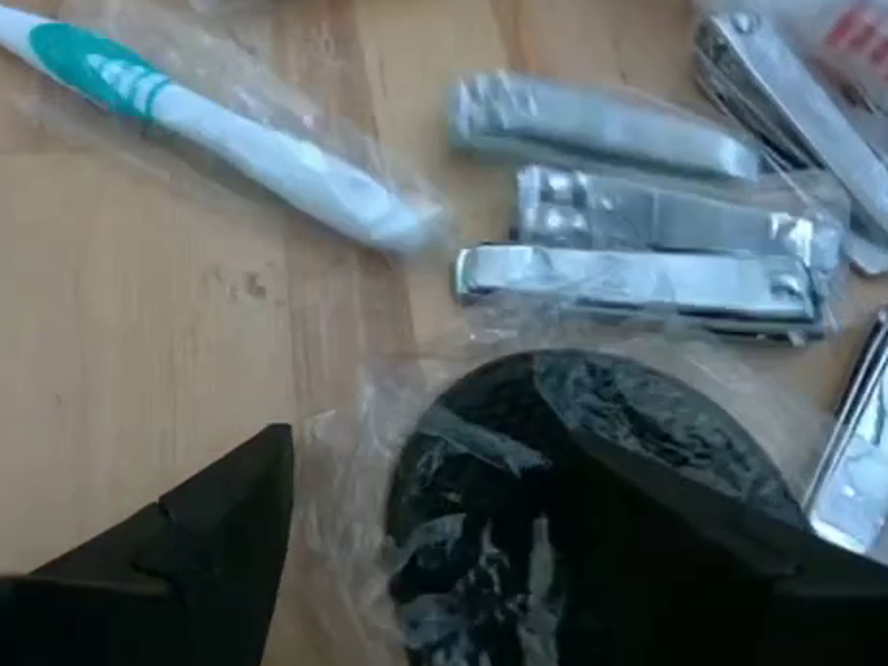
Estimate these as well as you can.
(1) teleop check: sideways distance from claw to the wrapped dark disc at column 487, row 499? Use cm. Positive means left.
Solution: -0.8
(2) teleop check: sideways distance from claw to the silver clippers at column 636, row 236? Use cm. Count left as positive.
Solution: -4.2
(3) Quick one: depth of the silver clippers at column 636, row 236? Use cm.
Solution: 11.8
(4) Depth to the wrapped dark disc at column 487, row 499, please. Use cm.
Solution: 9.0
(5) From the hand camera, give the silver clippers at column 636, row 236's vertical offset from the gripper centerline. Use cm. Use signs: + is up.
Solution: +3.3
